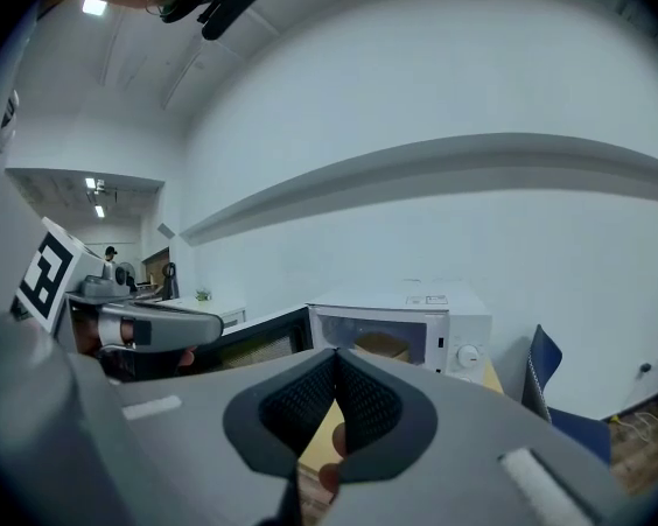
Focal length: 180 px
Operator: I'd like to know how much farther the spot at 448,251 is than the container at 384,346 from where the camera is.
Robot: About 0.138 metres.
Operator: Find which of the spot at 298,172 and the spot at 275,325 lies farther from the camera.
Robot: The spot at 298,172.
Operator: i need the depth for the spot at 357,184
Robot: About 0.803 metres.
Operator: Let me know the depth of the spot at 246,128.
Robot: About 1.008 metres.
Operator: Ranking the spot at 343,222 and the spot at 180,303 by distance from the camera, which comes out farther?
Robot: The spot at 180,303.
